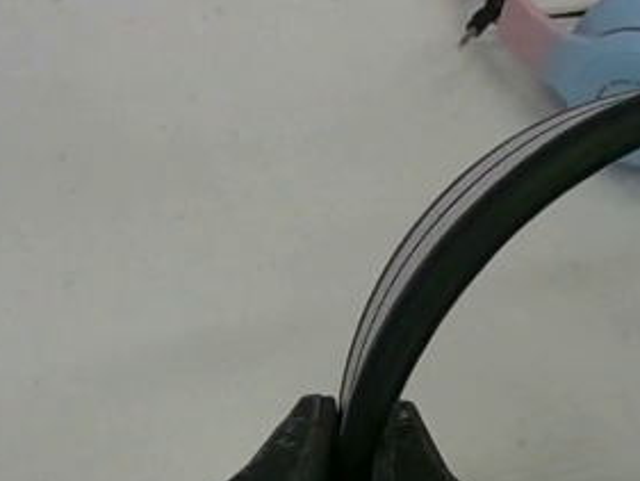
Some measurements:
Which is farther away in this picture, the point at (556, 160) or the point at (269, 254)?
the point at (269, 254)
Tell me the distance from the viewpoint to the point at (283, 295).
37.0 cm
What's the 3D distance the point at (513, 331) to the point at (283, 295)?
10.0 cm
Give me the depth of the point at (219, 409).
34.0 cm
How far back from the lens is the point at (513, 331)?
37.7 cm
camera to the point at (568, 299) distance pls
39.1 cm
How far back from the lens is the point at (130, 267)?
36.6 cm
